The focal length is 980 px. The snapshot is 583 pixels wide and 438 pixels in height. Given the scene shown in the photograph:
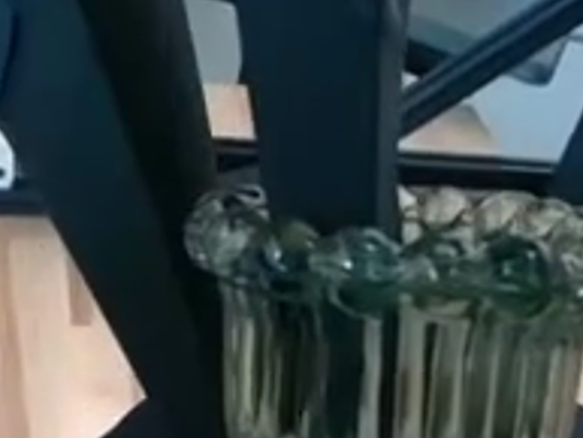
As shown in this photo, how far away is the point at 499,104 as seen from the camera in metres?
0.85

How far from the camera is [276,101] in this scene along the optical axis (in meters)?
0.08

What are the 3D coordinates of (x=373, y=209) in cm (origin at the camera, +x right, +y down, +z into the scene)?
(0.7, -0.1, 8.2)

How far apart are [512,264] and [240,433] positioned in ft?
0.09

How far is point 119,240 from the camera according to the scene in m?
0.09

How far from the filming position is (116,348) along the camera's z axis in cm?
53.1

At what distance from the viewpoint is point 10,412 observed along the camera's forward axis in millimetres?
481

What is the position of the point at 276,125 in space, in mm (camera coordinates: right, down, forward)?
(-1, -8, 81)

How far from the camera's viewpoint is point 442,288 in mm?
76

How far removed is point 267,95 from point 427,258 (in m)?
0.02

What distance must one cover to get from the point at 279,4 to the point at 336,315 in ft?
0.08

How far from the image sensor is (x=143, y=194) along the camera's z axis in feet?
0.28

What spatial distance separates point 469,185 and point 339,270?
2.118ft

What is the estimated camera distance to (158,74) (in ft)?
0.31

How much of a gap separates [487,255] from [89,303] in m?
0.50

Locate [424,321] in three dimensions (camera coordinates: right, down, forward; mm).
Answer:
(10, 8, 77)

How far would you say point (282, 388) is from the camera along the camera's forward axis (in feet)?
0.27
